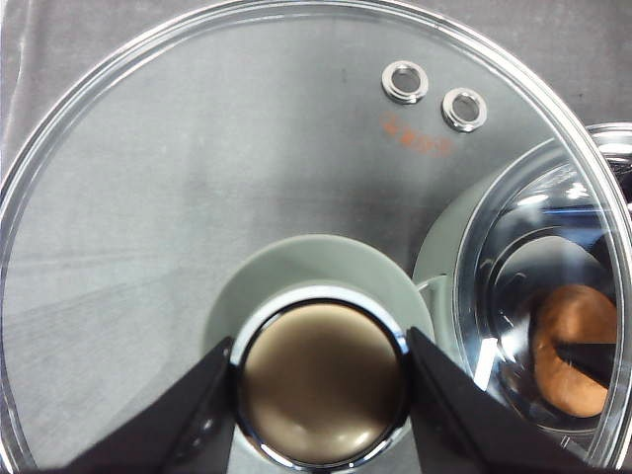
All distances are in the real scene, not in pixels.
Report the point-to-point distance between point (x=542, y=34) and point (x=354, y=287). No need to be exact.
47 cm
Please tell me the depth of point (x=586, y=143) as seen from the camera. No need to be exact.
17 cm
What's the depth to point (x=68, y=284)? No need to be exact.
42 cm
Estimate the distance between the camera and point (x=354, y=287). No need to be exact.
11 cm
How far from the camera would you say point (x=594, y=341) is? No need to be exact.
31 cm
